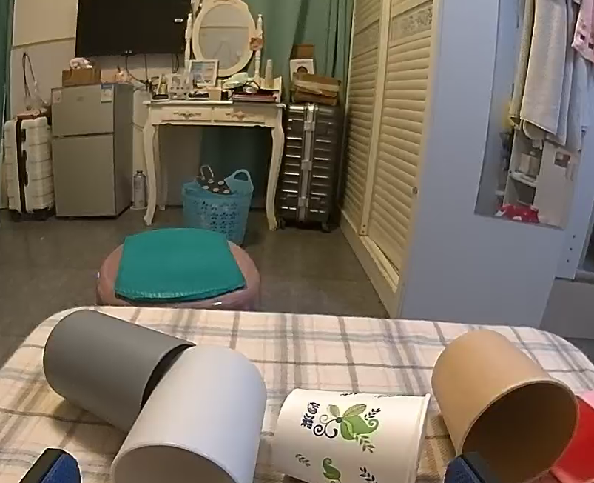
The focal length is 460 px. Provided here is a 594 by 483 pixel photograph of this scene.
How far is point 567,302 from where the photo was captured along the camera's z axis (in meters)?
1.563

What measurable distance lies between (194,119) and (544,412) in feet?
7.676

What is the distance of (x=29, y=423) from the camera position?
0.264m

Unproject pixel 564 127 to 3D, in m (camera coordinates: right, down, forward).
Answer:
(0.861, -0.404, 1.264)

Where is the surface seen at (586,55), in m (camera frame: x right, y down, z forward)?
(0.931, -0.647, 1.173)

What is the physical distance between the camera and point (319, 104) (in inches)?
95.04

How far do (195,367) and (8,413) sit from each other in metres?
0.166

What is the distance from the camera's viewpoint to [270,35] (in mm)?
2601

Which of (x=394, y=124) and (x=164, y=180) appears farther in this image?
(x=164, y=180)

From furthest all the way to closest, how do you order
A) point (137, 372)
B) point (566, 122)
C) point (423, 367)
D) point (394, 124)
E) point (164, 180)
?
point (164, 180) → point (394, 124) → point (566, 122) → point (423, 367) → point (137, 372)

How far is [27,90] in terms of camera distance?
2613 mm

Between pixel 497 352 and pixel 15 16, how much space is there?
342.8 cm

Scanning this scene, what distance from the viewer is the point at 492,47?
4.080 ft

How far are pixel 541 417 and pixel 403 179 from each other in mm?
1412

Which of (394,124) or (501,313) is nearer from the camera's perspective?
(501,313)

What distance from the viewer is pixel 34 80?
2.596m

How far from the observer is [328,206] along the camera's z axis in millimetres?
2557

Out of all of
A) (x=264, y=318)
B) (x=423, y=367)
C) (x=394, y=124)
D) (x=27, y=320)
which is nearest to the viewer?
(x=423, y=367)

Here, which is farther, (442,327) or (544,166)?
(544,166)

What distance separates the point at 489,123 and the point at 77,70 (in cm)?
217.2

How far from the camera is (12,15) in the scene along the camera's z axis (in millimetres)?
2459

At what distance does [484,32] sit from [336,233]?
1.551 m

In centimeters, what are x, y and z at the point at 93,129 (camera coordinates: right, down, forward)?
(-114.0, -68.5, 238.7)
